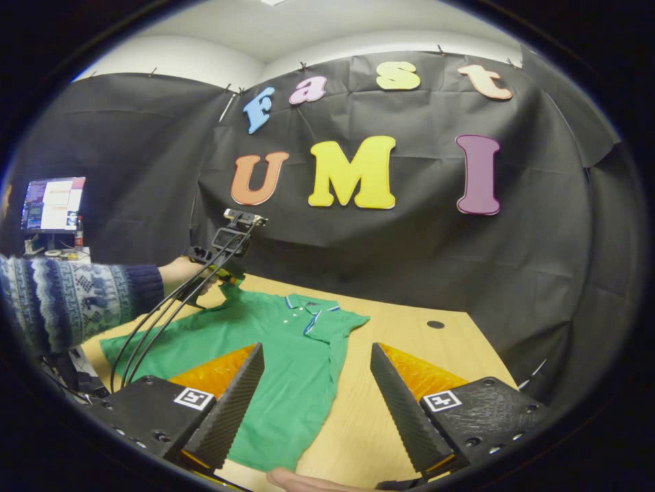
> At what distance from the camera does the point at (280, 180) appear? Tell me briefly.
Approximately 894 mm.
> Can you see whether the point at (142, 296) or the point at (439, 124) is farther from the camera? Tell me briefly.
The point at (439, 124) is farther.
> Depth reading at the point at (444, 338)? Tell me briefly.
I'd estimate 442 mm.
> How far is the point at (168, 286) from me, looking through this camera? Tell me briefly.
Close to 318 mm.
